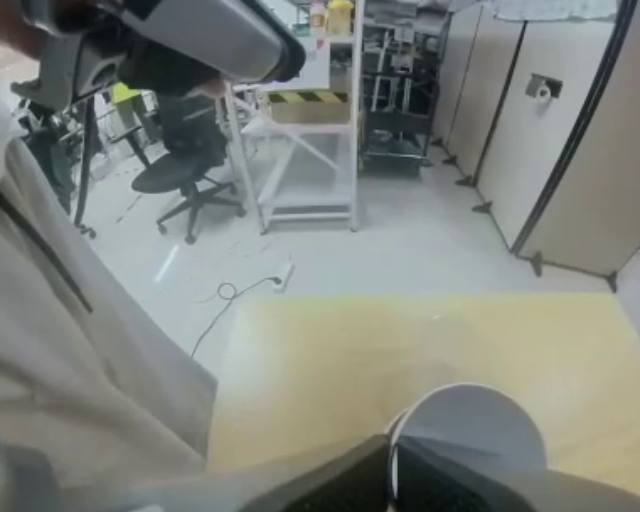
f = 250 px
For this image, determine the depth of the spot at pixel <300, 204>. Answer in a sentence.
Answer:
From the viewpoint of this photo, the spot at pixel <300, 204> is 1617 mm away.
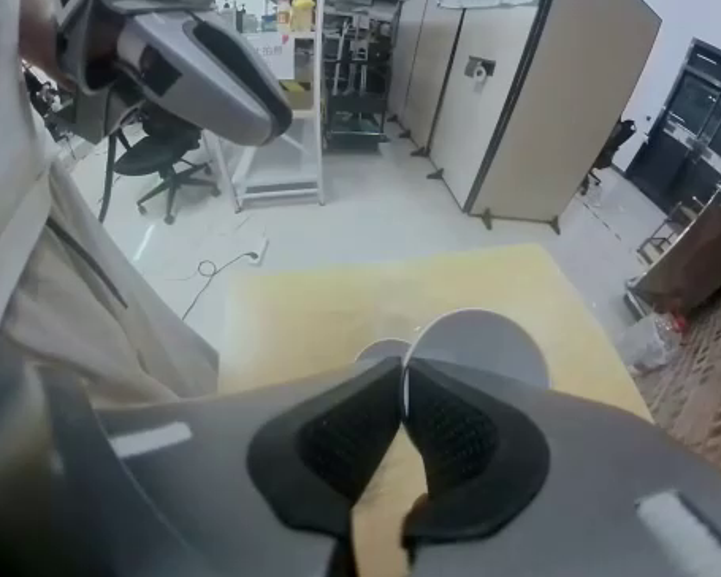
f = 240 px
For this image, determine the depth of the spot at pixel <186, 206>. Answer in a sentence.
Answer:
From the viewpoint of this photo, the spot at pixel <186, 206> is 1513 mm away.
